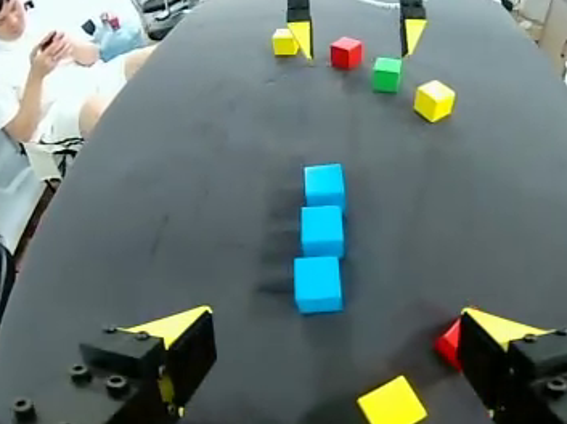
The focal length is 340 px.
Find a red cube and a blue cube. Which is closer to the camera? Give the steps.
Red cube: pixel (346, 50), depth ≈ 40.2 cm
Blue cube: pixel (317, 275), depth ≈ 22.0 cm
Depths: 22.0 < 40.2
Closer: blue cube
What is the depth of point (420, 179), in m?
0.307
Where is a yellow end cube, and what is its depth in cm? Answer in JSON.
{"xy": [436, 101], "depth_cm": 33.3}
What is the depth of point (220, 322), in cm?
22.8
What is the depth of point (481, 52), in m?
0.460
